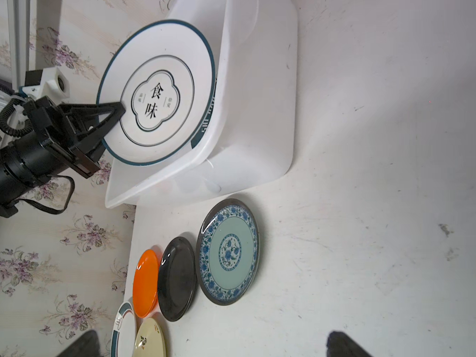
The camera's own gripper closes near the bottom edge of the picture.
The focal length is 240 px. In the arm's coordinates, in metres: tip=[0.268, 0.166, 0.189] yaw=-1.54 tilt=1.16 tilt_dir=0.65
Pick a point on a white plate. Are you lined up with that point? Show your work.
White plate: pixel (158, 75)
Going straight down, the gripper lands at: (390, 327)
Gap right in the image ≈ -0.149 m
Gap up in the image ≈ 0.292 m
Image right, in the arm's axes = (cos(yaw), sin(yaw)) = (cos(-1.54), sin(-1.54)) = (0.031, -1.000)
Image up, in the arm's axes = (-sin(yaw), cos(yaw)) = (1.000, 0.031)
Move = gap right * image right + gap up * image up = -0.149 * (0.031, -1.000) + 0.292 * (1.000, 0.031) = (0.287, 0.158) m
Goal = tip + move = (0.268, 0.166) + (0.287, 0.158) = (0.555, 0.324) m
Distance to move = sqrt(0.287^2 + 0.158^2) = 0.328 m
Lined up (within 0.02 m)? 0.328 >= 0.02, so no
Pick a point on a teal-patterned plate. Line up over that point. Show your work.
Teal-patterned plate: pixel (226, 247)
Going straight down, the gripper lands at: (390, 327)
Gap right in the image ≈ -0.202 m
Gap up in the image ≈ 0.100 m
Image right, in the arm's axes = (cos(yaw), sin(yaw)) = (cos(-1.54), sin(-1.54)) = (0.031, -1.000)
Image up, in the arm's axes = (-sin(yaw), cos(yaw)) = (1.000, 0.031)
Move = gap right * image right + gap up * image up = -0.202 * (0.031, -1.000) + 0.100 * (1.000, 0.031) = (0.094, 0.205) m
Goal = tip + move = (0.268, 0.166) + (0.094, 0.205) = (0.362, 0.371) m
Distance to move = sqrt(0.094^2 + 0.205^2) = 0.226 m
Lined up before the move (within 0.02 m)? 0.226 >= 0.02, so no
